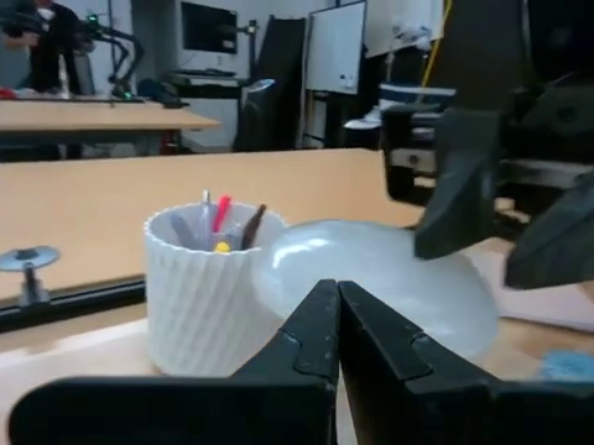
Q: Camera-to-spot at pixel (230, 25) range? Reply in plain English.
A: Its depth is about 329.6 cm.
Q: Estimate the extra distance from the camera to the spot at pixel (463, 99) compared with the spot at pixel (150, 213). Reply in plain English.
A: Around 159.6 cm, I think.
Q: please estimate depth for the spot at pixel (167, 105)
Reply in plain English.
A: Estimated at 310.8 cm.
